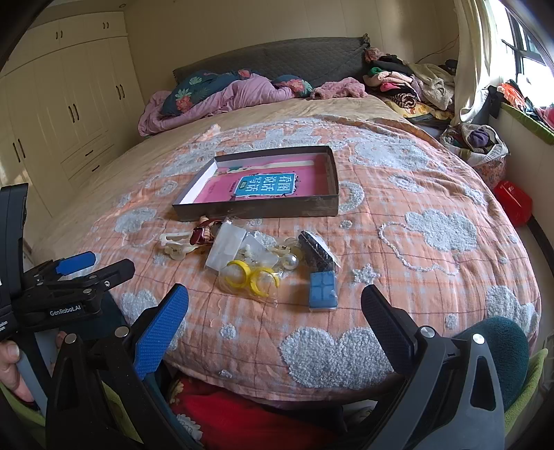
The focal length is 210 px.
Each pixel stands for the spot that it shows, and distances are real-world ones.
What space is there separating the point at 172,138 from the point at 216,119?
0.34 m

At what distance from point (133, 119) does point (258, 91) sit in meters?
1.96

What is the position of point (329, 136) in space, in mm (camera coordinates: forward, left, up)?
(637, -177, 298)

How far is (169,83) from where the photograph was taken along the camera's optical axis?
2.02 meters

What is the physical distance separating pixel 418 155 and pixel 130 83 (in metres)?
3.25

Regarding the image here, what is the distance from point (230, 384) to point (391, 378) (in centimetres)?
20.8

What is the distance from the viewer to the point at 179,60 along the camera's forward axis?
179.8cm

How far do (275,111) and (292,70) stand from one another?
102.0 cm

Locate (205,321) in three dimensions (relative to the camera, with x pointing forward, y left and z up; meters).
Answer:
(0.246, 0.090, -0.122)

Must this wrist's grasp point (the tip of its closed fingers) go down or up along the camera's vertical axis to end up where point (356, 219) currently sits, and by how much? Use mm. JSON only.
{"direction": "up", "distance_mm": 49}

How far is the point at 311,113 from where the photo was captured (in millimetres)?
949

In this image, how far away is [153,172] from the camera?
67.2 centimetres

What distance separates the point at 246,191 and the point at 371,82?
175.0cm

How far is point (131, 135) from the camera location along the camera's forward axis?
211.7 cm

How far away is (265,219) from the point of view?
0.36m

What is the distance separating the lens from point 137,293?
285 mm

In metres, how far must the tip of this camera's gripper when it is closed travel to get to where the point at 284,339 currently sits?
0.12

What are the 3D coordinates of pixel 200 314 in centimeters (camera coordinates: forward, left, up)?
(25.2, 9.8, -11.5)

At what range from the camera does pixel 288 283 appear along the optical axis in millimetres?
265

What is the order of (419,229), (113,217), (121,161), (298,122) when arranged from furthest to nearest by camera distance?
(121,161), (298,122), (113,217), (419,229)

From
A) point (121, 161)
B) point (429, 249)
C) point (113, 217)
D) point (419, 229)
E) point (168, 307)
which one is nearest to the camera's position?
point (168, 307)

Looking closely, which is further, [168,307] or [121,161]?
[121,161]

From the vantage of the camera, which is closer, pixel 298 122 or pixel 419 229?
pixel 419 229

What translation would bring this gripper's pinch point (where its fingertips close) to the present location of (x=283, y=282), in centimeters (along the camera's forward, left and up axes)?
(13.8, -1.0, -3.4)

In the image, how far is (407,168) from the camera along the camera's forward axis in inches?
16.67

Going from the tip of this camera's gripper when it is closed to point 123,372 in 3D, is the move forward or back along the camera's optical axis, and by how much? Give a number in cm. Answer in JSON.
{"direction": "back", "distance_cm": 8.6}
